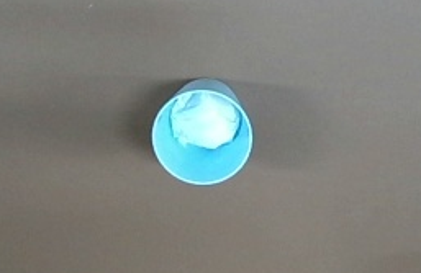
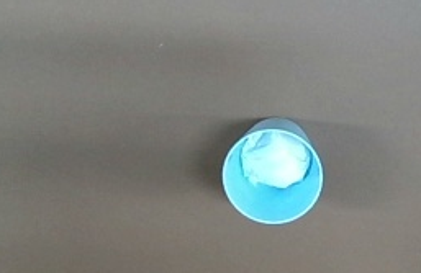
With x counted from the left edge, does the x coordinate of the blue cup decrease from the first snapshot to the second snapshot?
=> no
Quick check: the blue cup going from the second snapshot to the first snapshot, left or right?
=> left
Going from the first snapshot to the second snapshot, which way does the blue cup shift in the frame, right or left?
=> right
